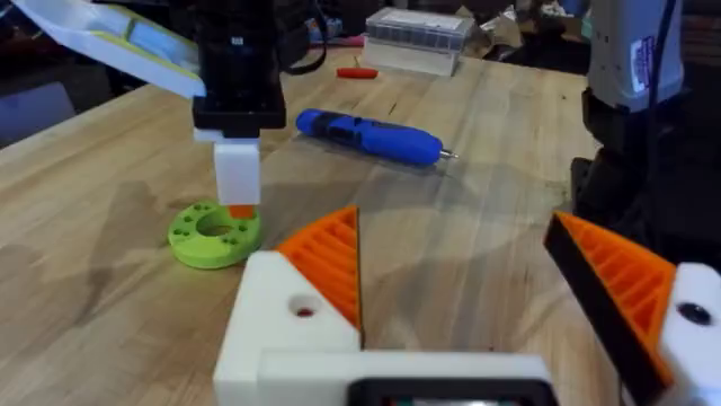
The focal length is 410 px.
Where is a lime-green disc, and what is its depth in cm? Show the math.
Pixel: (214, 240)
Edge pixels: (168, 235), (259, 235)
Apparent size = 259 - 168 = 91 px
Actual size ≈ 8.5 cm
Depth = focal length × actual size / apparent size = 410 × 8.5 / 91 = 38.3 cm
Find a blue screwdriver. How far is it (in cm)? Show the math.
Pixel: (403, 144)
Edge pixels: (298, 117), (457, 157)
Apparent size = √((457 - 298)² + (157 - 117)²) = 164 px
Actual size ≈ 22.7 cm
Depth = focal length × actual size / apparent size = 410 × 22.7 / 164 = 56.8 cm
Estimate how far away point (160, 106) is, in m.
0.65
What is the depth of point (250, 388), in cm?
12.9
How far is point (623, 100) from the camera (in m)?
0.36
